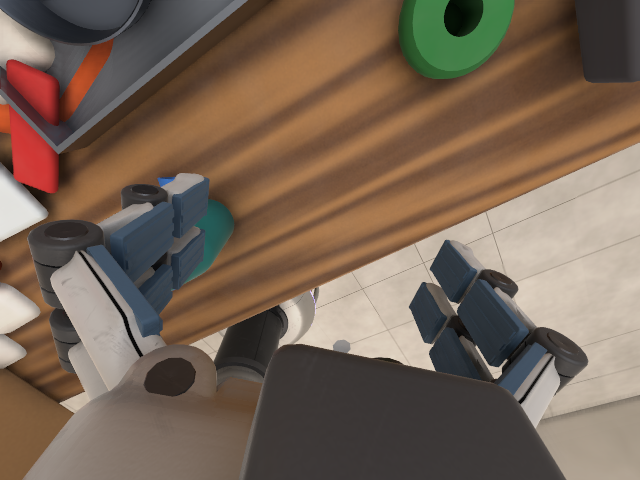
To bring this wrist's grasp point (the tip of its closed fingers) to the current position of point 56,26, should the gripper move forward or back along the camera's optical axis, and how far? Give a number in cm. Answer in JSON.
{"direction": "forward", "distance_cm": 7.6}

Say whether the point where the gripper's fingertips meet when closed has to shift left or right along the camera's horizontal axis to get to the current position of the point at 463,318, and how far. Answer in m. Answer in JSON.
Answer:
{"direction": "right", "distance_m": 0.060}

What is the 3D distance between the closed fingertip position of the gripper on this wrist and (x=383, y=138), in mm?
183

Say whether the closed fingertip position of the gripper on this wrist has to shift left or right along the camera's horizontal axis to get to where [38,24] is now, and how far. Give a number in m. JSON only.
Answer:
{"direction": "left", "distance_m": 0.220}

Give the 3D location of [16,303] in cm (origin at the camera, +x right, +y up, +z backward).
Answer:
(-41.9, -8.8, -38.8)

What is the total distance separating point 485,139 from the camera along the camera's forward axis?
28.2 centimetres

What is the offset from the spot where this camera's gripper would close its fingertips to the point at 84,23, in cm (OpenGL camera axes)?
(-19.8, 18.7, -8.6)

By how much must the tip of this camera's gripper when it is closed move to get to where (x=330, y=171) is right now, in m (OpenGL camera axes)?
(0.011, 0.078, -0.151)

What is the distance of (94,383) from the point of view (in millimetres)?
75

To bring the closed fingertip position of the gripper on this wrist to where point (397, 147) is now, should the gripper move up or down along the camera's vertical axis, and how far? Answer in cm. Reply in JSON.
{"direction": "up", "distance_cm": 10.0}

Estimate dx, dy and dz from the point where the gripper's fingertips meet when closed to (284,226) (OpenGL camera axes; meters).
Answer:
(-0.042, 0.021, -0.184)

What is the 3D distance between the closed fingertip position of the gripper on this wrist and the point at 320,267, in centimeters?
21.2

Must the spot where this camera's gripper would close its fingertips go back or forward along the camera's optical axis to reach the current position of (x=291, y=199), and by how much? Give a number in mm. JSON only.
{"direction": "forward", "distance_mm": 167}

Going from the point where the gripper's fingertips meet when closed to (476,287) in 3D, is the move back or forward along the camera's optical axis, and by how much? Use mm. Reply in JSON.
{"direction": "back", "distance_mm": 36}

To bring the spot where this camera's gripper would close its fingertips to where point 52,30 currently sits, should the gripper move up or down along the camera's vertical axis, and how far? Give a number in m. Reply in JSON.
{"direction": "up", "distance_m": 0.170}

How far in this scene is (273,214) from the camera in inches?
12.84

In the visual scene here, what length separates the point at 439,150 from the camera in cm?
28.8

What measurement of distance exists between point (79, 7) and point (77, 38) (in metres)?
0.033

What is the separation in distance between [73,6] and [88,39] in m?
0.041

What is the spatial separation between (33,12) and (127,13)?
0.068 meters
